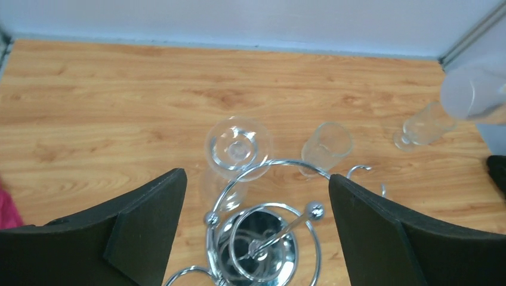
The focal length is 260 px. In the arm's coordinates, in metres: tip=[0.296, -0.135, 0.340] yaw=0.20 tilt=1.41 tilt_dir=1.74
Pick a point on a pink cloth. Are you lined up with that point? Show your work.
Pink cloth: at (13, 217)
Going straight down, the gripper lands at: (220, 253)
Gap right in the image ≈ -0.315 m
Gap up in the image ≈ 0.036 m
Image right, in the arm's axes = (cos(yaw), sin(yaw)) = (cos(0.20), sin(0.20)) = (0.980, 0.199)
Image up, in the arm's axes = (-sin(yaw), cos(yaw)) = (-0.199, 0.980)
Move = gap right × image right + gap up × image up = -0.315 × (0.980, 0.199) + 0.036 × (-0.199, 0.980) = (-0.316, -0.027) m
New position = tip + move = (0.296, -0.135) + (-0.316, -0.027) = (-0.020, -0.162) m
Length of the move = √((-0.316)² + (-0.027)²) = 0.317 m
Lined up (within 0.02 m)? 0.317 ≥ 0.02, so no
